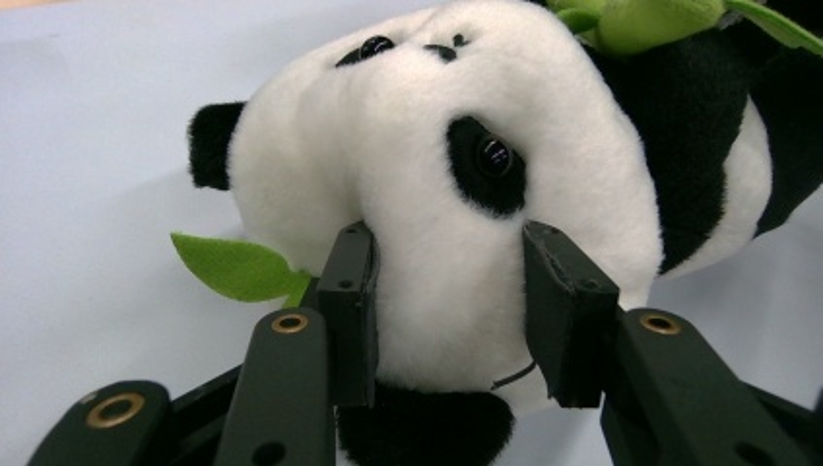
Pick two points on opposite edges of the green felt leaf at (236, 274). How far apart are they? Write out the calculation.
Real size ≈ 1.8 cm
Edge pixels: (232, 297), (243, 242)
Apparent size = sqrt((243 - 232)^2 + (297 - 242)^2) = 56 px
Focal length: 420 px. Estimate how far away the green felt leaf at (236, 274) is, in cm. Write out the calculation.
Depth = focal length * real size / apparent size = 420 * 1.8 / 56 = 13.5 cm
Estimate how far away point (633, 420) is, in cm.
6.4
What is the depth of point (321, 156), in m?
0.122
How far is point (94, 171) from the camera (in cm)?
18.2
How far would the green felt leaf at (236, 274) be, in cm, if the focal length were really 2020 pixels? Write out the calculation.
Depth = focal length * real size / apparent size = 2020 * 1.8 / 56 = 64.9 cm
